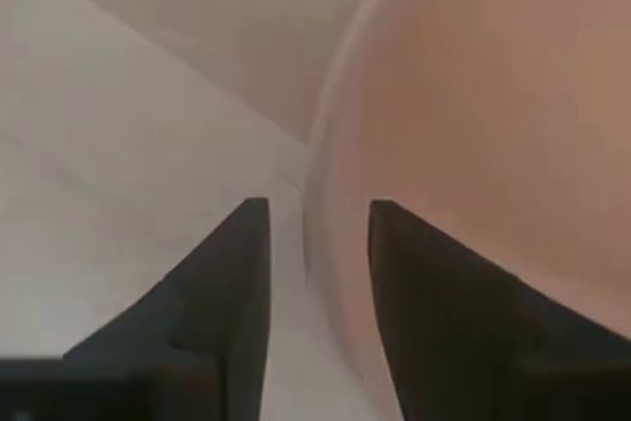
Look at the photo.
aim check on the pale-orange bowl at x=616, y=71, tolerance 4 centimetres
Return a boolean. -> False
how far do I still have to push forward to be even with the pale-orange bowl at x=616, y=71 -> About 4.8 centimetres
